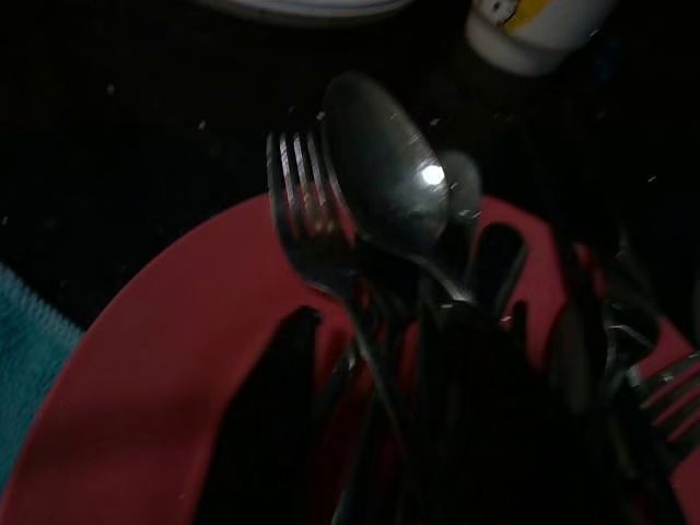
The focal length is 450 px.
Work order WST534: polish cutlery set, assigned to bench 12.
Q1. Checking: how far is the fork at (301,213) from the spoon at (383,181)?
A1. As the crow flies, the fork at (301,213) to the spoon at (383,181) is 1.1 inches.

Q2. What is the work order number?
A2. WST534

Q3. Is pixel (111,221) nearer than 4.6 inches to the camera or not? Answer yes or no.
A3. no

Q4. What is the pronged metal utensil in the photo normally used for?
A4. Picking up food to eat

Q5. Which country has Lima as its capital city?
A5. Peru

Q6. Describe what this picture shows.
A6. A dimly lit view of metal forks and spoons piled on a red plate on a dark surface, with a teal cloth at the left and part of a white cup at the top.

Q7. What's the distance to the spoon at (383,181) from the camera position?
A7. The camera is separated from the spoon at (383,181) by 5.7 inches.

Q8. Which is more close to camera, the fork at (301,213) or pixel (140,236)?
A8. Of the fork at (301,213) and pixel (140,236), the camera is closer to the fork at (301,213).

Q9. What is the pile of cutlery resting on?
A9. A red plate

